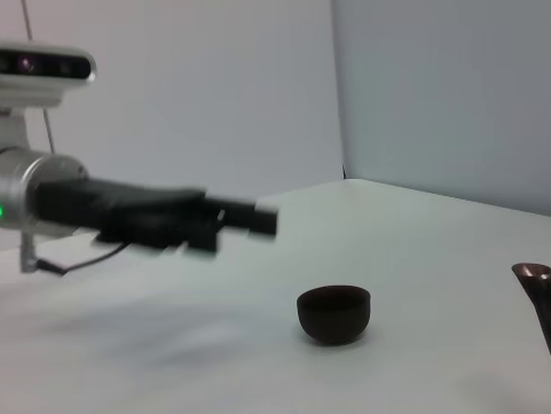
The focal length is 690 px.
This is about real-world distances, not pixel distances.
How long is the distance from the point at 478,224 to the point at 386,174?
25.6 centimetres

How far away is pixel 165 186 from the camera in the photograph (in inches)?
36.20

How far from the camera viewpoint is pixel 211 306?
1.869 feet

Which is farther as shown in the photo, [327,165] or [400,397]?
[327,165]

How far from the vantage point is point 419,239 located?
0.692m

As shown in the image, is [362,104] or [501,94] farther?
[362,104]

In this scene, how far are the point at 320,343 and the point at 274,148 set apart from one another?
537 millimetres

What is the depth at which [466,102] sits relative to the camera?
0.801 metres

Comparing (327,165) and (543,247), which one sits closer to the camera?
(543,247)

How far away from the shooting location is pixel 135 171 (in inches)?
35.36

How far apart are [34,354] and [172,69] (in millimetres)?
479

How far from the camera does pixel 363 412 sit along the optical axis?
14.97 inches

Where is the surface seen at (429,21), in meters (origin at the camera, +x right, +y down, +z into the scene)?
(0.182, -0.219, 0.826)

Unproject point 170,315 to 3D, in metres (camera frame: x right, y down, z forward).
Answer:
(-0.085, 0.088, 0.559)

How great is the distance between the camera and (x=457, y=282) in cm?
56.3

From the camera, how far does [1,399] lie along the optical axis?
0.446 meters

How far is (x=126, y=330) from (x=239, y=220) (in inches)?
5.70

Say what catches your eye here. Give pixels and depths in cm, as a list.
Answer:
- teacup [333,312]: 45.4 cm
